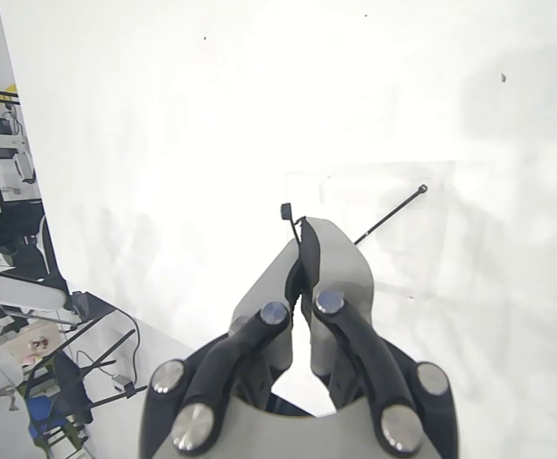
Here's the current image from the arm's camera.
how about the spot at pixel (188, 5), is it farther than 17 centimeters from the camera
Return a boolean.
True
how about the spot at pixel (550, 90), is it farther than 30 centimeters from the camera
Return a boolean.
False
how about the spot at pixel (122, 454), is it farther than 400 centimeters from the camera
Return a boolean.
False
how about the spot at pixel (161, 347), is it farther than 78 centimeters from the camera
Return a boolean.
True
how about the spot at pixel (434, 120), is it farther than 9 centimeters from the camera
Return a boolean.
True
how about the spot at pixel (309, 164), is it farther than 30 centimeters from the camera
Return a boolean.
False
